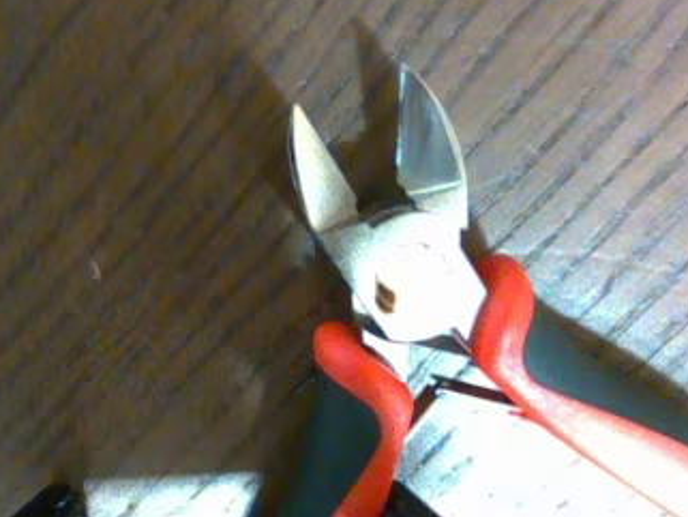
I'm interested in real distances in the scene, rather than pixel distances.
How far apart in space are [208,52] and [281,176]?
0.64 inches

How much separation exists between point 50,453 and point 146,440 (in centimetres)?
1.3

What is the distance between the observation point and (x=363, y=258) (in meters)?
0.080

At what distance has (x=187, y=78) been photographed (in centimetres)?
7.6

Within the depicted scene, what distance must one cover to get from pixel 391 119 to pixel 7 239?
0.047m

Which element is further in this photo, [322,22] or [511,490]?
[511,490]

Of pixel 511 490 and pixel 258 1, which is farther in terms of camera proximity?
pixel 511 490

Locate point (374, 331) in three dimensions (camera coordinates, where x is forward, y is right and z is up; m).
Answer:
(0.084, 0.003, -0.009)

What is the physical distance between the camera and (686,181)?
0.092m

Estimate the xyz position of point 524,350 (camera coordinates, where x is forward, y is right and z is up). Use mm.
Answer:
(87, 21, -11)

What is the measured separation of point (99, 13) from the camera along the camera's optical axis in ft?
0.238

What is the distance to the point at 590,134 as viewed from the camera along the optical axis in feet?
0.289

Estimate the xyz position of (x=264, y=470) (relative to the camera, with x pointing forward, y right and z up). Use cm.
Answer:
(9.4, -1.1, -2.9)

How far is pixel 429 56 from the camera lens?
0.081 metres

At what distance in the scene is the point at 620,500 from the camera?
106 millimetres

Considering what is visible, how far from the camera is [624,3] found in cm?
8.4

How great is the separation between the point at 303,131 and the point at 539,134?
28 millimetres

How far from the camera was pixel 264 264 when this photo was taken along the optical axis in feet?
0.278

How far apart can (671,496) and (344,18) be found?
0.072 m

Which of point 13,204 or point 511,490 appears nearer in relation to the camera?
point 13,204

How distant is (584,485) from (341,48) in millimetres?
70
